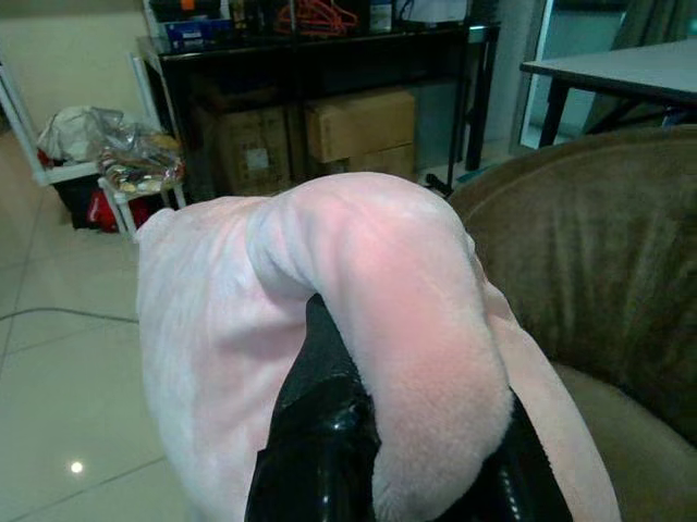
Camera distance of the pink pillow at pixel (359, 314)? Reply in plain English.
Around 6.4 cm.
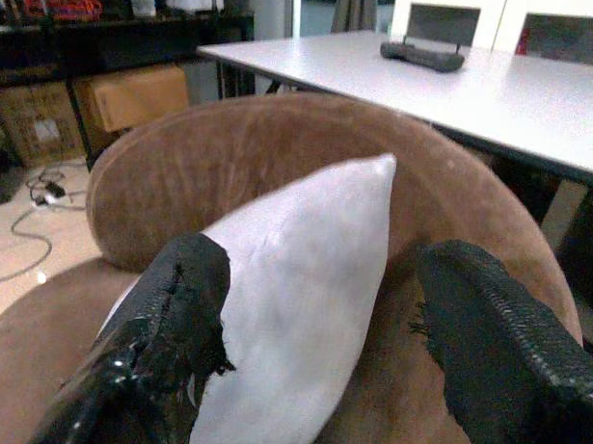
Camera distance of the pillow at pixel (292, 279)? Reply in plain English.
Around 21.4 cm.
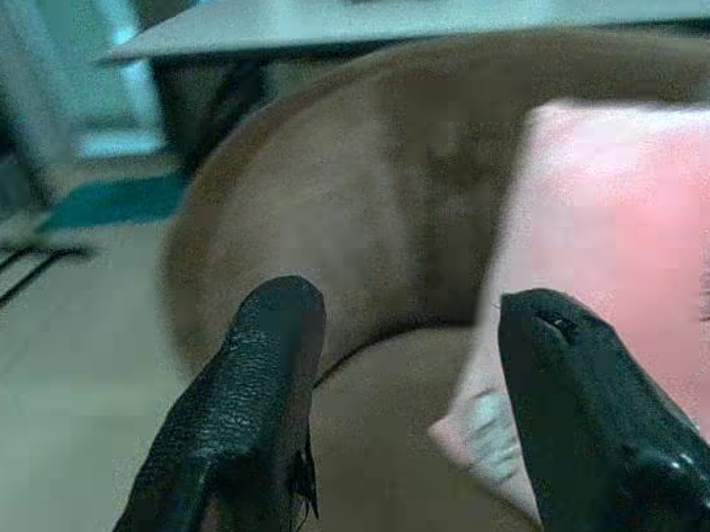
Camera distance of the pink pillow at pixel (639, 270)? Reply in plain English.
Around 40.0 cm.
